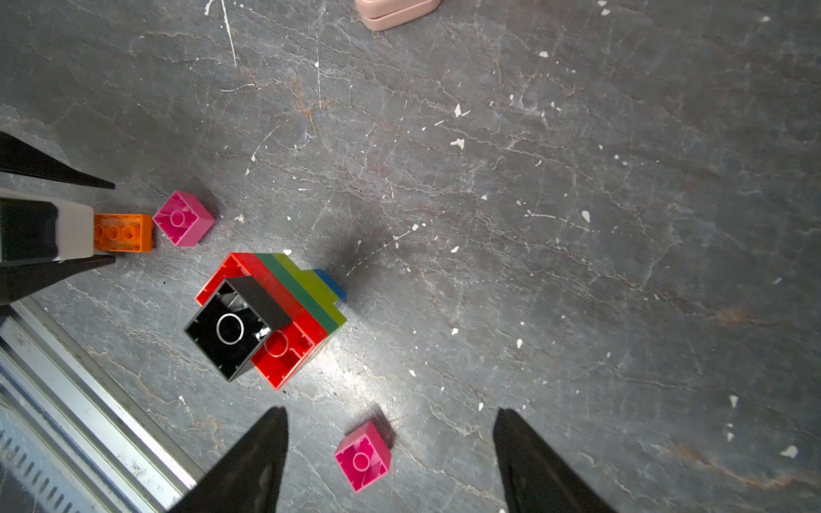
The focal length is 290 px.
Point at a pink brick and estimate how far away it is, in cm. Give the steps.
Location: (363, 455)
Opposite edges: (342, 470), (384, 443)
Size in the image = sqrt((384 - 342)^2 + (470 - 443)^2) = 50 px
Actual size ≈ 3.7 cm
Depth = focal length * actual size / size in the image = 290 * 3.7 / 50 = 21.5 cm
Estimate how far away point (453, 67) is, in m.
0.231
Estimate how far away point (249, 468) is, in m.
0.064
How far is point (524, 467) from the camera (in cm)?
7.6
